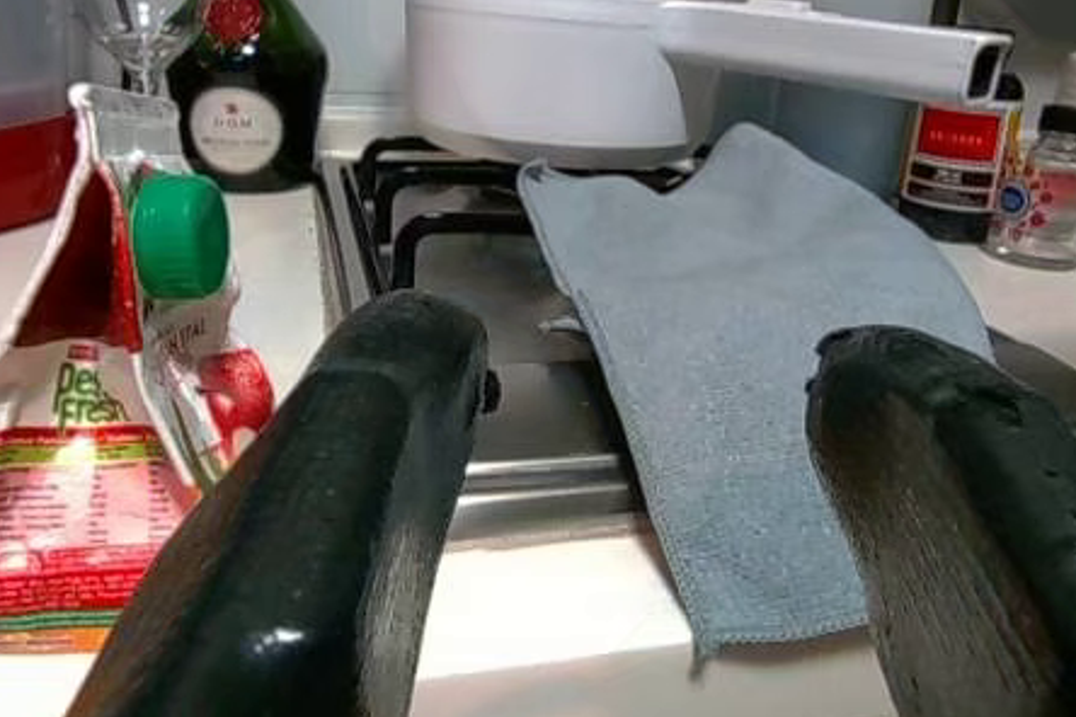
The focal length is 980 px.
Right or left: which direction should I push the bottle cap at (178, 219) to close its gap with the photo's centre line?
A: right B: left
A
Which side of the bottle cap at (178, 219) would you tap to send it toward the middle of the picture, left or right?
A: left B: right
A
